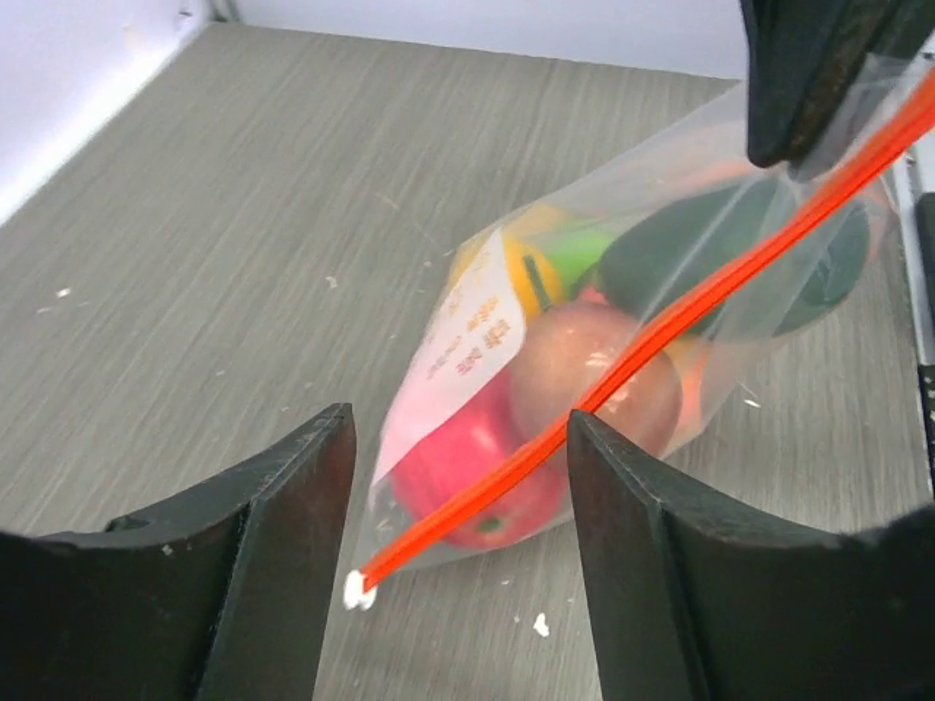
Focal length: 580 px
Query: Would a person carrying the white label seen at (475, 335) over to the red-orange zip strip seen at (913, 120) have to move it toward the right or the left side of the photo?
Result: right
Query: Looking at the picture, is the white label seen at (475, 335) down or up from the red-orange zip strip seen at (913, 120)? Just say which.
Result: down
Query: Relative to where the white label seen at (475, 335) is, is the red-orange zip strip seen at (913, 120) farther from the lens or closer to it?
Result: closer
